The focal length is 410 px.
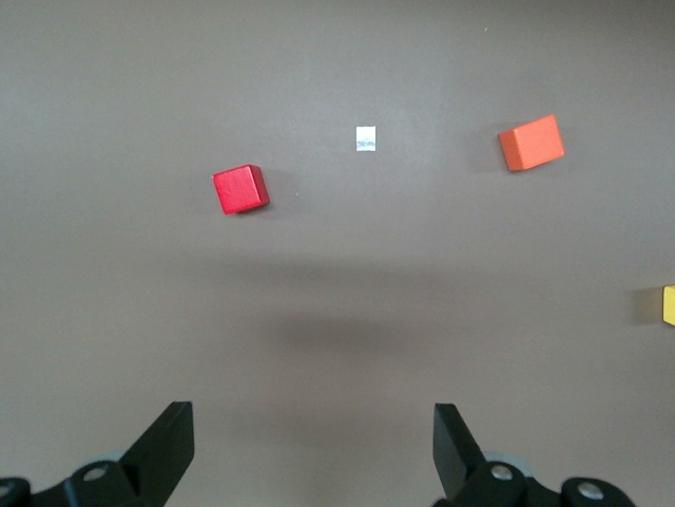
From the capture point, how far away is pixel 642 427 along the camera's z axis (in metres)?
0.575

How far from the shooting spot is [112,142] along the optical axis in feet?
1.731

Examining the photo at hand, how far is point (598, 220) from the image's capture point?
530 mm

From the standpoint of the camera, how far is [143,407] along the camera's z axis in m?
0.587

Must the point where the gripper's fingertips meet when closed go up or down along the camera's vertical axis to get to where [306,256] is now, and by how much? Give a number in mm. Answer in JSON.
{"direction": "up", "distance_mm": 65}

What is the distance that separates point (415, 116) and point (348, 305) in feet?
0.852

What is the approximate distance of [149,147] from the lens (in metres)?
0.528

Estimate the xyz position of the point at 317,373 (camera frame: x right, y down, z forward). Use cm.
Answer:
(-3.2, 16.1, 57.2)

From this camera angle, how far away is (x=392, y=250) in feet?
1.780

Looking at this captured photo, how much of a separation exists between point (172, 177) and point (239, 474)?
0.437 m

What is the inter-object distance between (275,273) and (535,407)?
410 mm

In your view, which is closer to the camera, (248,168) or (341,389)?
(248,168)

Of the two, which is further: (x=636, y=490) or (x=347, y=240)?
(x=636, y=490)

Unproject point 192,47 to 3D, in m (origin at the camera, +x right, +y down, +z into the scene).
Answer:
(-0.185, -0.263, 0.506)

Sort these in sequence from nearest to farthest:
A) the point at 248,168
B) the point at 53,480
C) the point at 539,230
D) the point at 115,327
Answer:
the point at 248,168 → the point at 539,230 → the point at 115,327 → the point at 53,480

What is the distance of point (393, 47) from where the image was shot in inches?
19.73

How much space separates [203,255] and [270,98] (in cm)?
22.2

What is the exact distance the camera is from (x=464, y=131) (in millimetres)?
516

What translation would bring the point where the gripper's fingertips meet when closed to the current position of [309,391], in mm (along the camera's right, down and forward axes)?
(-34, 126, 413)

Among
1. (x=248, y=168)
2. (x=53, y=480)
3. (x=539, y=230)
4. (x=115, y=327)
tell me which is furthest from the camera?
(x=53, y=480)

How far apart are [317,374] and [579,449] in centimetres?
39.2

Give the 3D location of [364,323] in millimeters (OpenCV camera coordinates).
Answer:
(32, 90, 559)

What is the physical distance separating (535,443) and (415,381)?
199mm

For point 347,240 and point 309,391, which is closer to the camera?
point 347,240

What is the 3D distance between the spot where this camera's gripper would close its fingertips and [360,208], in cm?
39.3

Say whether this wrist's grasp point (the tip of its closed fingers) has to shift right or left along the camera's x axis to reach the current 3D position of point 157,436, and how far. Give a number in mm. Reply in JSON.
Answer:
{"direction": "left", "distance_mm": 45}

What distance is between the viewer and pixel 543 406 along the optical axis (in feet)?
1.880
